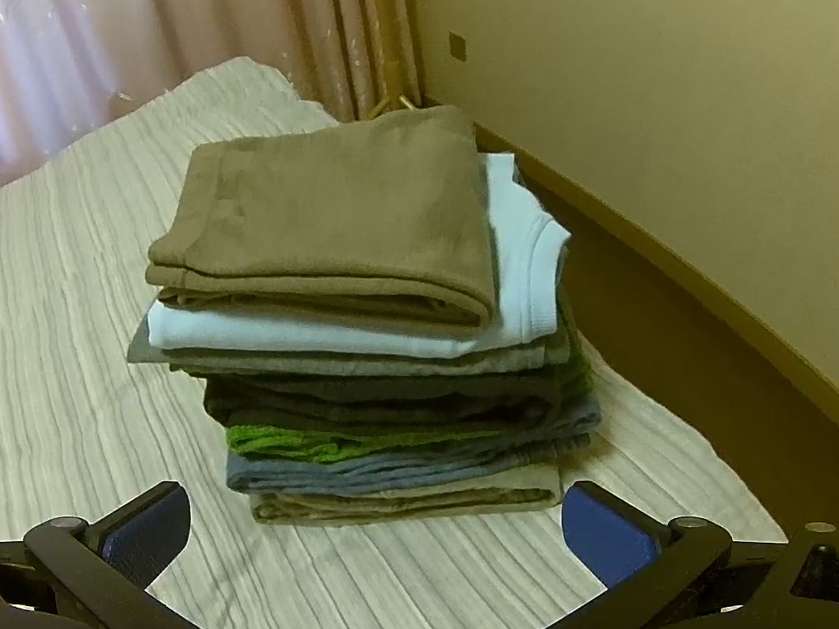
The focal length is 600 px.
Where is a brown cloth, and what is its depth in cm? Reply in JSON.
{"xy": [361, 219], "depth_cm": 36.3}
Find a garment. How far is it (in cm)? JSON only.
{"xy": [532, 487], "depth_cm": 47.0}
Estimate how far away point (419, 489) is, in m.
0.48
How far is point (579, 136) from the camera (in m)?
1.45
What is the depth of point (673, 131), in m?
1.17
